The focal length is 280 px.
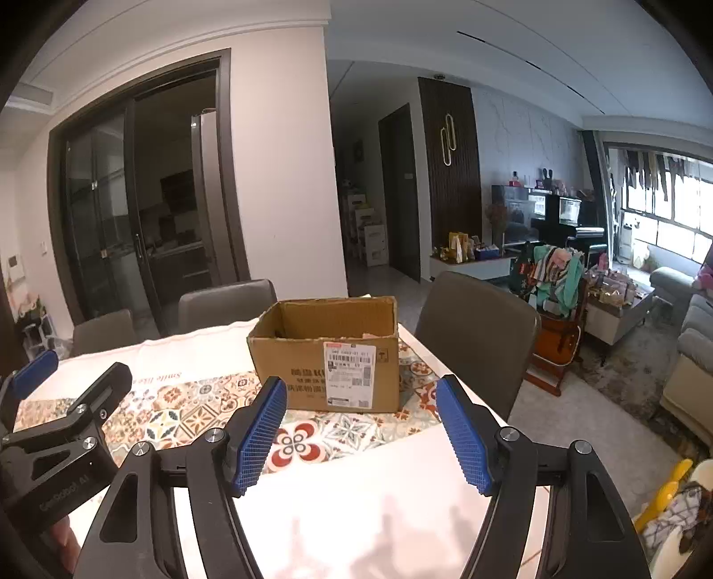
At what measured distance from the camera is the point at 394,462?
341 mm

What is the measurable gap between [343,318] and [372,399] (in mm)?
169

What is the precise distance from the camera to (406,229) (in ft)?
10.664

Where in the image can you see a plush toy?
(669, 512)

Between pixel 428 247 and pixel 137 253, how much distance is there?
8.643 ft

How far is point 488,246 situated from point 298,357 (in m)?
2.754

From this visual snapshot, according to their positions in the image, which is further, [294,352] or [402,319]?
[402,319]

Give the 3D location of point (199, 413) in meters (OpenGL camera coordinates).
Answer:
(-0.314, -0.207, -0.442)

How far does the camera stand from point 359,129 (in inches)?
140.73

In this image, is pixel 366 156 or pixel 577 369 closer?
pixel 577 369

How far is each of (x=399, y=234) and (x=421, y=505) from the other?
11.229ft

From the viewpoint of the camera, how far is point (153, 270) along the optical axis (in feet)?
9.514

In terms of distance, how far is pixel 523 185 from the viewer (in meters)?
2.733

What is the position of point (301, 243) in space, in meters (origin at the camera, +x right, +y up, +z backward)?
(-0.348, 0.376, -1.586)

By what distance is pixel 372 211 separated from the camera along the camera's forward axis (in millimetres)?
3849

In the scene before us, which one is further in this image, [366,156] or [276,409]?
[366,156]

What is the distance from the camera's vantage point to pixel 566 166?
9.295 ft

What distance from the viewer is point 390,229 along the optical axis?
11.963ft
